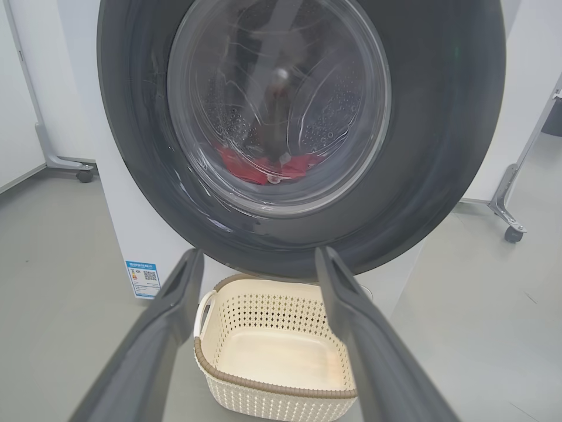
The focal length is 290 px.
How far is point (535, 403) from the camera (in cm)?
51.0
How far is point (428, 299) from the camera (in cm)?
72.7
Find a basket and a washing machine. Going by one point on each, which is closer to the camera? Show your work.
Basket: at (271, 355), depth ~ 57.7 cm
Washing machine: at (292, 115), depth ~ 47.1 cm
Comparison: 47.1 < 57.7
Closer: washing machine
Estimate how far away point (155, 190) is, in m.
0.46
